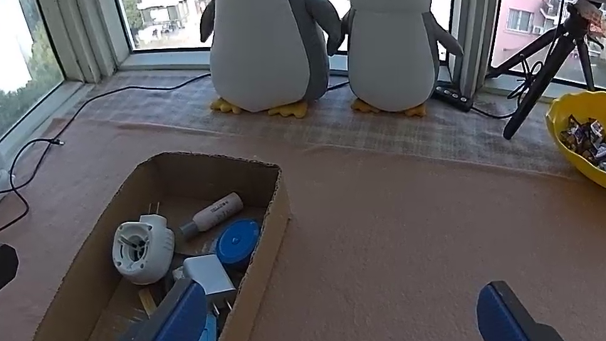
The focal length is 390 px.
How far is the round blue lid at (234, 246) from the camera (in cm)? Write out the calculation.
Actual span ≈ 4.9 cm
Edges: (225, 266), (248, 219)
Apparent span = √((248 - 225)² + (266 - 219)²) = 52 px
Depth = focal length × actual span / apparent span = 390 × 4.9 / 52 = 36.8 cm
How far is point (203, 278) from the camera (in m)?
0.312
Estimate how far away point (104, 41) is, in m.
0.641
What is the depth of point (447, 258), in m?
0.358
